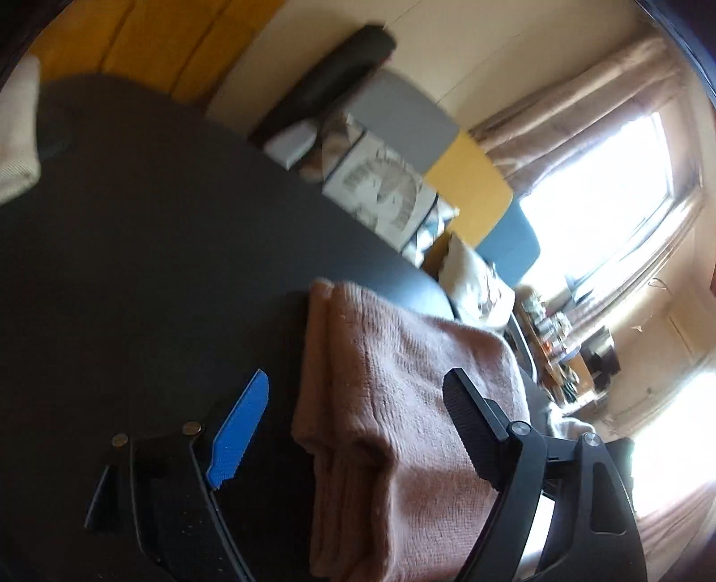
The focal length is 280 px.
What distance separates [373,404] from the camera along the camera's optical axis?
13.9 cm

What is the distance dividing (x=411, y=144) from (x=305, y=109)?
1.228 ft

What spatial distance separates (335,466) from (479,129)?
129.5cm

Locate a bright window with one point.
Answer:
[595,197]

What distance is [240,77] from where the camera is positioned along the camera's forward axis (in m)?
0.776

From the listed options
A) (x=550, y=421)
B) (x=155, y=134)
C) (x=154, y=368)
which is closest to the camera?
(x=154, y=368)

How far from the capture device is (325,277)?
10.84 inches

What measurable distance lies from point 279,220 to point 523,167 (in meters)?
1.179

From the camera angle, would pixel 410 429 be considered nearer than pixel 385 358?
Yes

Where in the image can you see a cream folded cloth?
[18, 134]

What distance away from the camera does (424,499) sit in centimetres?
12.1

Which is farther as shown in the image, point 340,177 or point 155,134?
point 340,177

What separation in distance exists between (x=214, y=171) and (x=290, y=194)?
10.9 centimetres

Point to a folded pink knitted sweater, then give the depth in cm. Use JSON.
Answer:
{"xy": [403, 425], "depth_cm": 13.9}

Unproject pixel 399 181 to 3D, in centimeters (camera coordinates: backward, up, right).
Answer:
(-77.8, 36.2, 14.3)

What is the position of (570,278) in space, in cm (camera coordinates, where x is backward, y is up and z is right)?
(-155.4, 16.2, 159.2)

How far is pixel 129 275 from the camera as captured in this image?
131mm

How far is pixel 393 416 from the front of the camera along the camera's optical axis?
0.459ft

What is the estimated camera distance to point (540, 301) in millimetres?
1560

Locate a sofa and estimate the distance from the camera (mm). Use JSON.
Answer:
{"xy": [470, 188], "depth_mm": 909}

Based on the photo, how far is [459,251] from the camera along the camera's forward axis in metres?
0.946
